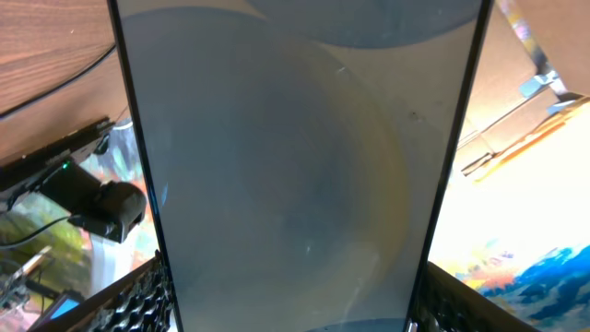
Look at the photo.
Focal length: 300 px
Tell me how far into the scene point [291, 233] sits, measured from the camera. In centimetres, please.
7.9 cm
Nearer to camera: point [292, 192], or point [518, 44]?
point [292, 192]
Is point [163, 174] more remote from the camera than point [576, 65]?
no
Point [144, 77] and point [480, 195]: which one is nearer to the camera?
point [144, 77]
